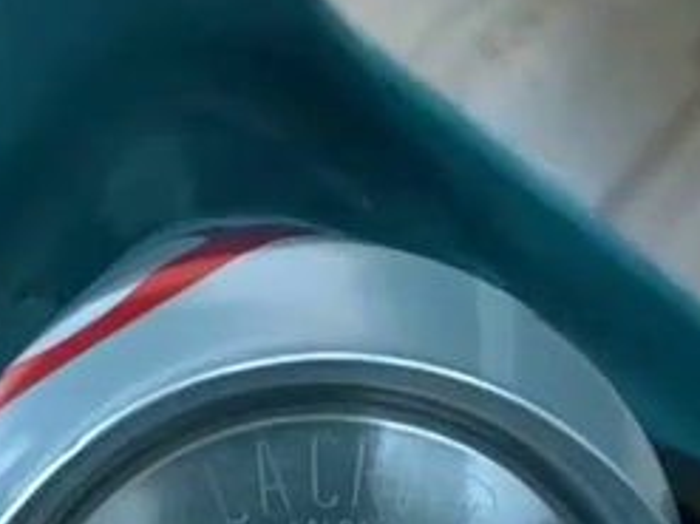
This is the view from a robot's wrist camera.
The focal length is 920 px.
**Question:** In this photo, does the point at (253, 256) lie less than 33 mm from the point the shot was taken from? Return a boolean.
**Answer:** False

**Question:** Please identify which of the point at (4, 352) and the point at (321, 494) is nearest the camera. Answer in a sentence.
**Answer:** I'd say the point at (321, 494).

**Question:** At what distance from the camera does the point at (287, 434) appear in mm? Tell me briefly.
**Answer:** Looks like 68 mm.

